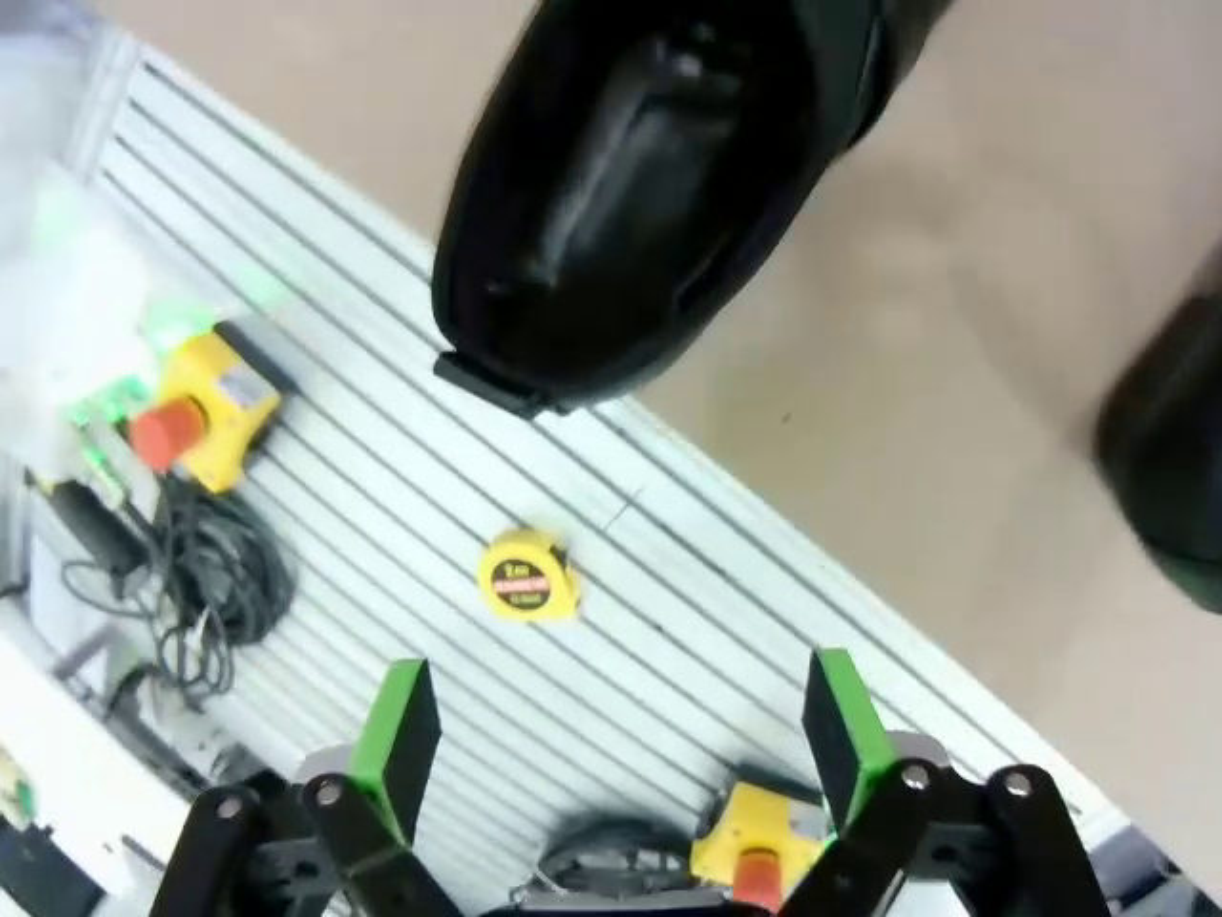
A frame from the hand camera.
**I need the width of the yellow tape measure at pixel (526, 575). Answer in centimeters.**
6.2cm

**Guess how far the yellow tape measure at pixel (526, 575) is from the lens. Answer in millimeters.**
424mm

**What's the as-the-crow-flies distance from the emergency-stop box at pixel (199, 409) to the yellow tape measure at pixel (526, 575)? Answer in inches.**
9.3in

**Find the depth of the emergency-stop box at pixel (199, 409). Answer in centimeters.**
38.3cm

